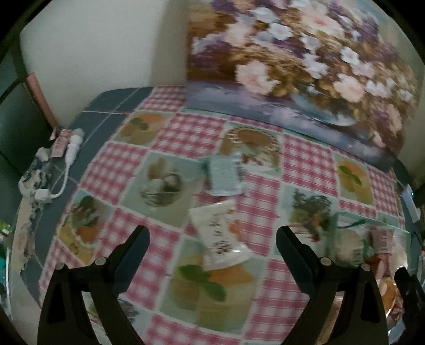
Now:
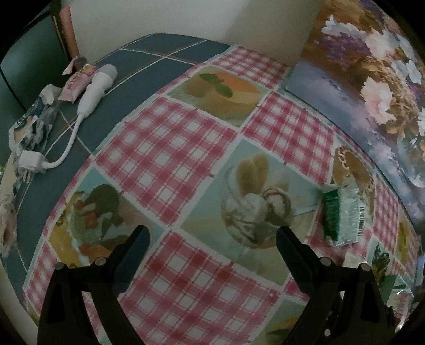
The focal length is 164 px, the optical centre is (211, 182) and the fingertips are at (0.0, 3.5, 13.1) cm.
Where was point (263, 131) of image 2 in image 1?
[163, 143]
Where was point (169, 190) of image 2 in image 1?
[115, 189]
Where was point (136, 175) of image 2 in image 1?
[100, 186]
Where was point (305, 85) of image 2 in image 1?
[196, 98]
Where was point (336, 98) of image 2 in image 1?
[221, 96]
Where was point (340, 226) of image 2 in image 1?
[213, 179]
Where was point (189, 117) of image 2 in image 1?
[123, 150]
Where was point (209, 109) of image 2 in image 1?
[134, 141]
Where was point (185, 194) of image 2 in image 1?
[122, 188]
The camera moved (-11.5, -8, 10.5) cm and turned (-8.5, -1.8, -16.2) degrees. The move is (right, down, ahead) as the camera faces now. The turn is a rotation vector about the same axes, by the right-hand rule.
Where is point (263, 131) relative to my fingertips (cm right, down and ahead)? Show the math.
Same point in image 1: (163, 143)
Lens distortion: too large to triangulate
Depth ≈ 18.3 cm
Right of the camera ≈ 6.2 cm
Down from the camera ≈ -6.1 cm
From the fingertips = (right, down, depth) - fingertips = (6.2, -6.1, 18.3) - (0.0, 3.5, 13.1) = (6.2, -9.6, 5.2) cm
Would closing now pinch that exact spot? no
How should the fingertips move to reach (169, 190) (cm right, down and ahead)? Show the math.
Same point in image 1: (115, 189)
Lens distortion: too large to triangulate
Depth ≈ 14.9 cm
Right of the camera ≈ -4.0 cm
Down from the camera ≈ 0.8 cm
From the fingertips = (right, down, depth) - fingertips = (-4.0, 0.8, 14.9) - (0.0, 3.5, 13.1) = (-4.0, -2.7, 1.8) cm
Would closing now pinch that exact spot? no
